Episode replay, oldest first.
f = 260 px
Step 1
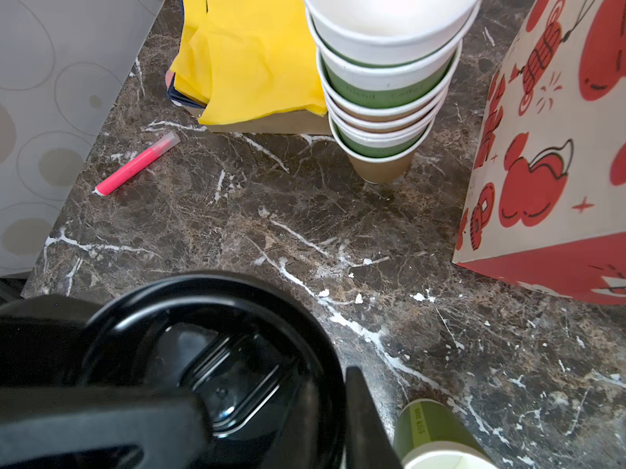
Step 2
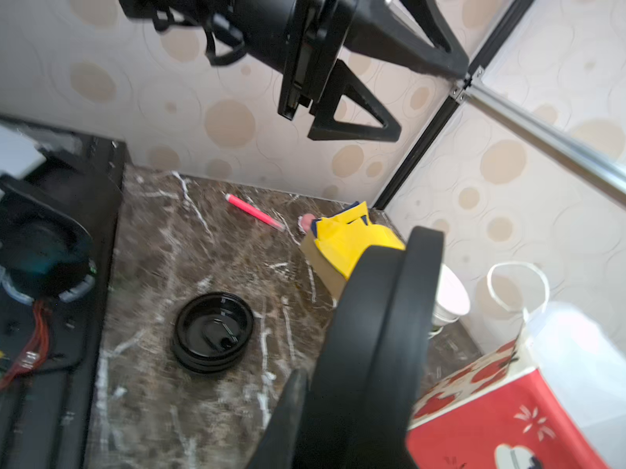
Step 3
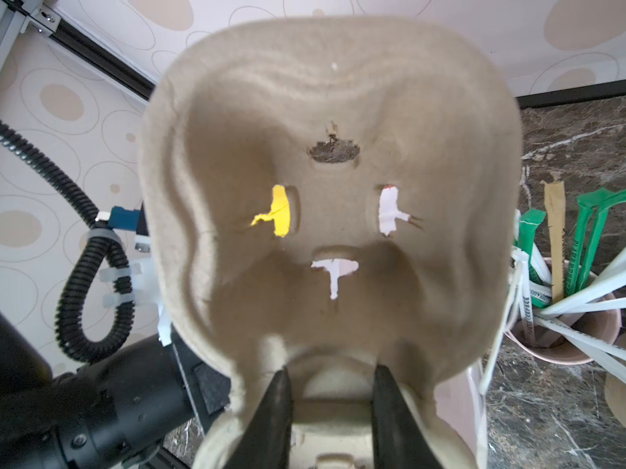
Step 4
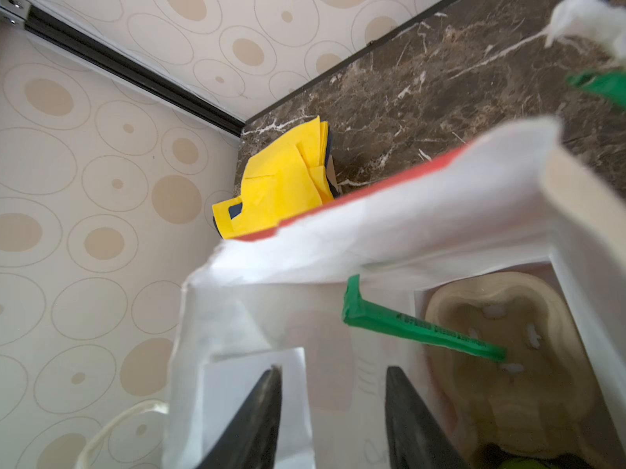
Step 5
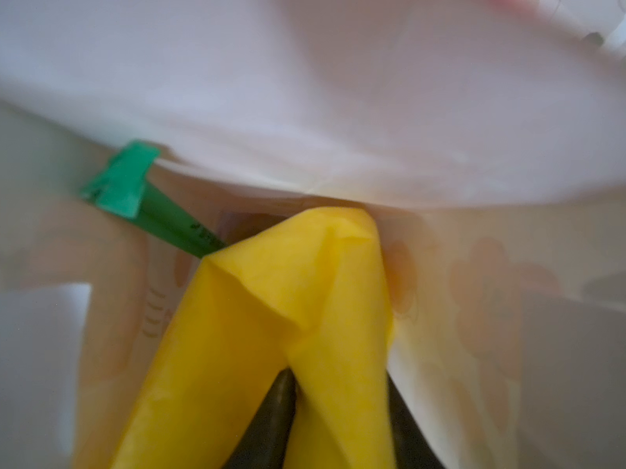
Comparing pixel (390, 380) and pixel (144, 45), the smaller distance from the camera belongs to pixel (144, 45).
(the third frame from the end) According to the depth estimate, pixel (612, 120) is 33.1 cm from the camera.
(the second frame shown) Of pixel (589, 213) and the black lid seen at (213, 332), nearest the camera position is the black lid seen at (213, 332).
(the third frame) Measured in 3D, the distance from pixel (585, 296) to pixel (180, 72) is 34.1 cm.
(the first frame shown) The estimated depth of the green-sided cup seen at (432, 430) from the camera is 17.8 cm.
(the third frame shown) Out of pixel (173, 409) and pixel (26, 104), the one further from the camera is pixel (26, 104).
